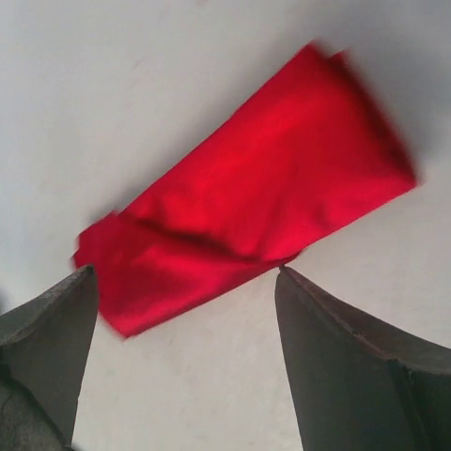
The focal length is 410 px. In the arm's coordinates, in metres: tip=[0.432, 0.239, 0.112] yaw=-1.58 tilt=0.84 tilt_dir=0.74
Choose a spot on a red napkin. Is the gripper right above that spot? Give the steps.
Red napkin: at (302, 164)
Where the gripper would land: (278, 221)
Gap right in the picture ~ 0.011 m
Gap up in the picture ~ 0.030 m
Picture right, in the arm's axes = (cos(yaw), sin(yaw)) = (cos(-1.58), sin(-1.58)) = (-0.009, -1.000)
Picture up, in the arm's axes = (-sin(yaw), cos(yaw)) = (1.000, -0.009)
Move = gap right * picture right + gap up * picture up = 0.011 * (-0.009, -1.000) + 0.030 * (1.000, -0.009) = (0.030, -0.011) m
Goal = tip + move = (0.432, 0.239) + (0.030, -0.011) = (0.462, 0.228) m
Distance to move = sqrt(0.030**2 + (-0.011)**2) = 0.032 m
Lined up (within 0.02 m)? 0.032 >= 0.02, so no
